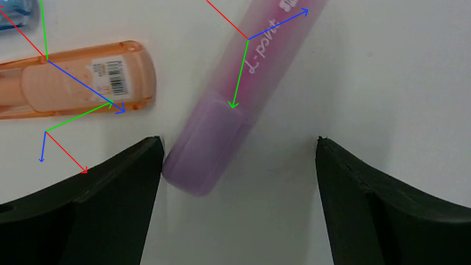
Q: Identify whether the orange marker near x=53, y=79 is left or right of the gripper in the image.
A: left
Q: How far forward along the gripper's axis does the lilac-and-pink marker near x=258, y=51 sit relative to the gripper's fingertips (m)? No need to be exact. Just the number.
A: 0.02
